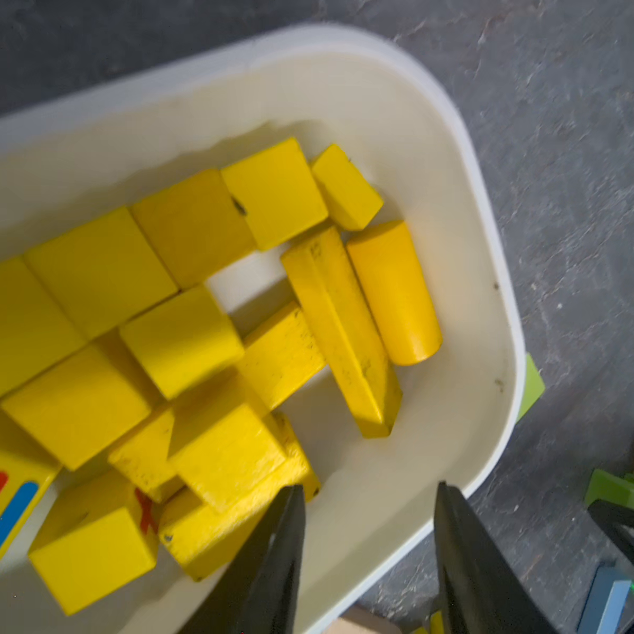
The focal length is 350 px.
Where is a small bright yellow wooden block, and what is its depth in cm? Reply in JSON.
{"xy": [92, 551], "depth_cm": 12.1}
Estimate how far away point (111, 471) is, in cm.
14.3
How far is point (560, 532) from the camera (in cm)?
28.3
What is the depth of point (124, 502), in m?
0.125
